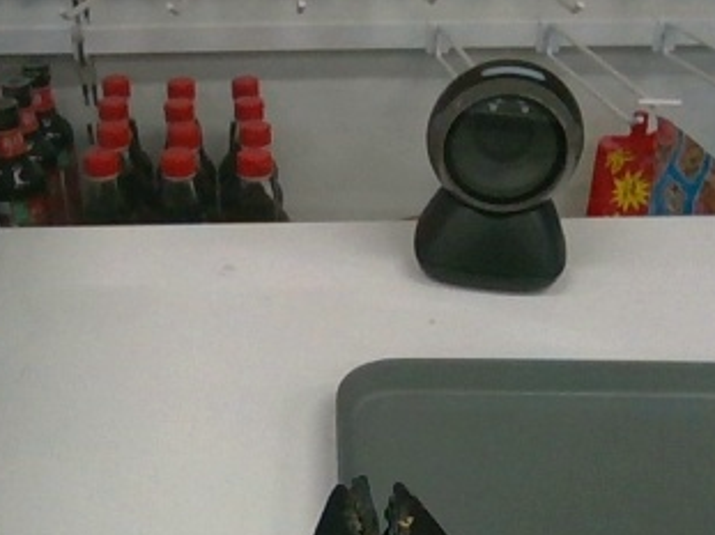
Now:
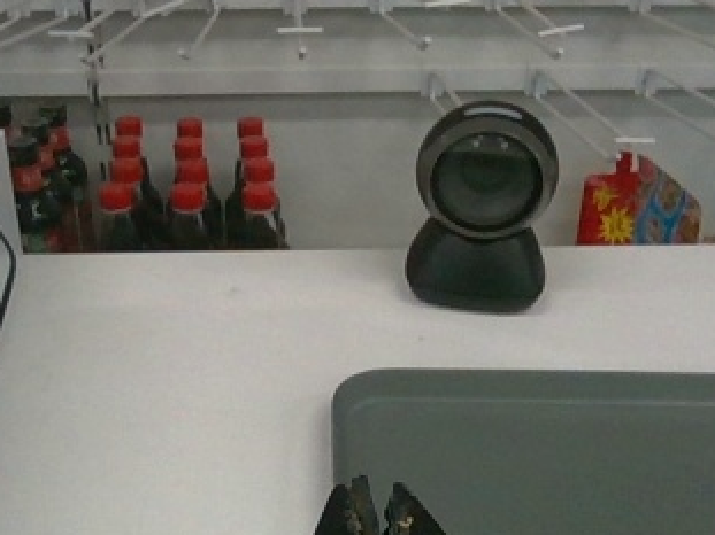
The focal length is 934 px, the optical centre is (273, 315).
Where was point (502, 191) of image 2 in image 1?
[521, 160]
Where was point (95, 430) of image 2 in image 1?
[75, 427]
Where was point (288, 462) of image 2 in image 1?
[288, 464]
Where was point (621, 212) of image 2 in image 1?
[636, 175]
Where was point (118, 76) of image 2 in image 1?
[104, 33]
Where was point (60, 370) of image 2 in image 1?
[38, 359]
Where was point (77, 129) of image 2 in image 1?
[62, 89]
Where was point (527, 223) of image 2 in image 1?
[548, 195]
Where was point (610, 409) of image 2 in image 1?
[640, 402]
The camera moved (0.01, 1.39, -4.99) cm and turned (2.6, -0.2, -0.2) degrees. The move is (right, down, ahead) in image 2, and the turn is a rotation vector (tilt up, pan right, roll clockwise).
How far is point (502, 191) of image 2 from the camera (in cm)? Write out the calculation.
Same point in image 1: (521, 160)
Lens distortion: small
With the camera's turn undone = (521, 160) rotated by (-2.6, 0.2, 0.2) degrees = (523, 204)
Shift in x = 523 - 502 = 21 px
Pixels from centre = 523 - 273 = 250 px
Depth = (focal length * move right - pixels from centre * move ahead) / shift = (934 * 0.01 - 250 * (-4.99)) / 21 = (9.34 - (-1247.5)) / 21 = 1256.84 / 21 = 59.8 cm
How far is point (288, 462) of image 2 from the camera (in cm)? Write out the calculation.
Same point in image 1: (288, 464)
Lens distortion: small
With the camera's turn undone = (288, 464) rotated by (-2.6, 0.2, 0.2) degrees = (291, 508)
Shift in y = 508 - 462 = 46 px
Pixels from centre = 508 - 315 = 193 px
Depth = (focal length * move down - pixels from centre * move ahead) / shift = (934 * 1.39 - 193 * (-4.99)) / 46 = (1298.26 - (-963.07)) / 46 = 2261.33 / 46 = 49.2 cm
